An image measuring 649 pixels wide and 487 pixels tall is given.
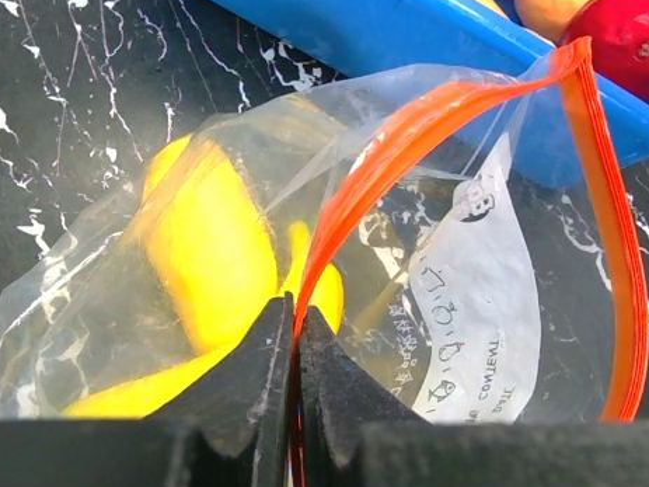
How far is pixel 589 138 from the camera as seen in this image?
0.641ft

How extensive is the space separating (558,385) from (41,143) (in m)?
0.348

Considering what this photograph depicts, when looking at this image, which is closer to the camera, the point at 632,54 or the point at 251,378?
the point at 251,378

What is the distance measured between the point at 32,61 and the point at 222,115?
0.118 metres

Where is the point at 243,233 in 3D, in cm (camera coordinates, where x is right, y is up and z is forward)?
(-4.1, 0.5, 30.5)

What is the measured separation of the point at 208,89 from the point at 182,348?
16.9cm

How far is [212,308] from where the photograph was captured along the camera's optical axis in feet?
0.966

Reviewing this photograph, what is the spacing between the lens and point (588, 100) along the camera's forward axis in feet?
0.621

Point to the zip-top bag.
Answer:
(461, 306)

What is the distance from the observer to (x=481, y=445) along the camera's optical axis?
34 mm

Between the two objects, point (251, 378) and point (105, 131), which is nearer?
point (251, 378)

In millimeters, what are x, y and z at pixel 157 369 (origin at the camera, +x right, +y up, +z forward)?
(-87, -66, 312)

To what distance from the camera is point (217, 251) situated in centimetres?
29.7

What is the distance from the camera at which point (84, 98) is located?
35.9 cm

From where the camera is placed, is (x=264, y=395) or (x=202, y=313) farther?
(x=202, y=313)

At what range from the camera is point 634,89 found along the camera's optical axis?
0.365m

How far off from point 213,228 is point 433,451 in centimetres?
27.5

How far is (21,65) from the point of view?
1.167 feet
